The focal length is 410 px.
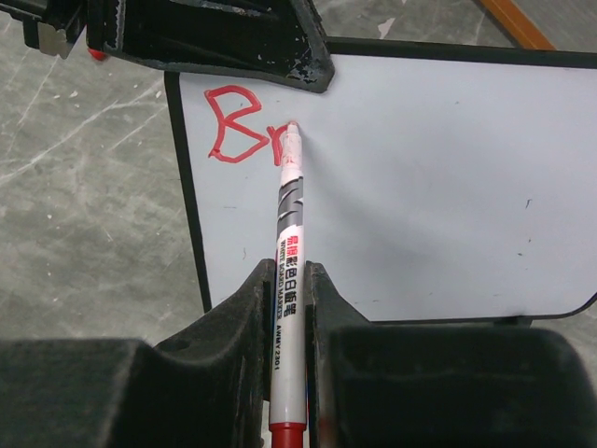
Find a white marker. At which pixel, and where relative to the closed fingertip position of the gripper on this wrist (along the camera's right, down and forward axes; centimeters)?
[289,218], offset (-0.2, -2.0, 0.0)

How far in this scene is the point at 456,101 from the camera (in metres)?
0.172

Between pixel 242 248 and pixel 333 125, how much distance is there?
0.095 meters

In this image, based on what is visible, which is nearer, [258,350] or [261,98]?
[258,350]

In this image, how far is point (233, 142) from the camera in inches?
7.16

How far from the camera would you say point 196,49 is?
14.4 cm

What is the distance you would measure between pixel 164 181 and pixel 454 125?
235 millimetres

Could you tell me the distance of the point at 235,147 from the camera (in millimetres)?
184

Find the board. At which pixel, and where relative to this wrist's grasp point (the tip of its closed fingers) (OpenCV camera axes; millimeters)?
(466,187), offset (90, -37, 61)

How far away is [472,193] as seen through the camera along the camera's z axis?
0.214 m

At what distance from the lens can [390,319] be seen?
0.308m

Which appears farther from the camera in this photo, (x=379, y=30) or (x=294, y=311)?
(x=379, y=30)

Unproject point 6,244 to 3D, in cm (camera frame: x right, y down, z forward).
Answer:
(-22.4, 1.5, 31.2)

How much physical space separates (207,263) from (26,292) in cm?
16.6

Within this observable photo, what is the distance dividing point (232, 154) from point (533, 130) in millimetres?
141

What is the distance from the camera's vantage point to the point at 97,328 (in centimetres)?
31.1

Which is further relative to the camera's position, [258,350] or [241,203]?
[241,203]

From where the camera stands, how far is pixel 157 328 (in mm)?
315

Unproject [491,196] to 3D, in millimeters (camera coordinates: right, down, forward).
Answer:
(105, -15, 217)
